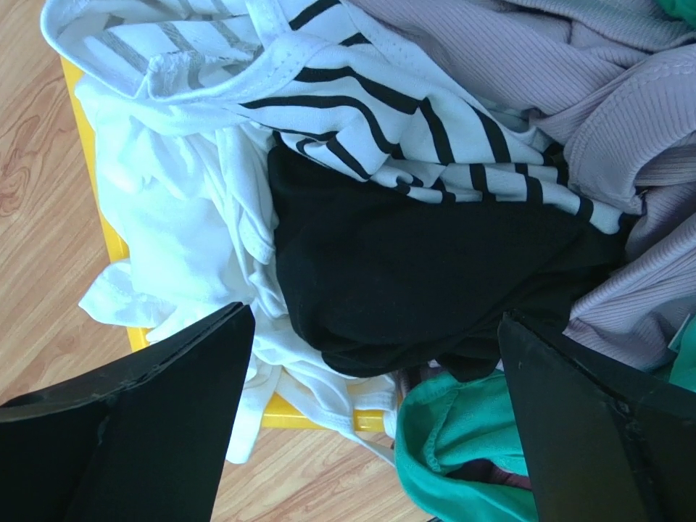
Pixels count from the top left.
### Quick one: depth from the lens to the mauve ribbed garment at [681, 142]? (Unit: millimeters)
122 millimeters.

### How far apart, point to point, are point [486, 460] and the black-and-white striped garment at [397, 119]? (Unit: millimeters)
144 millimeters.

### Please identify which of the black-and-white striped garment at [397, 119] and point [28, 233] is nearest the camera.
The black-and-white striped garment at [397, 119].

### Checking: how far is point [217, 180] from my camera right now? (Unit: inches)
7.8 inches.

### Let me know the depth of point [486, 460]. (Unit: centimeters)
19.5 centimeters.

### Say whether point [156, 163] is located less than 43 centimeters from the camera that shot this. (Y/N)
Y.

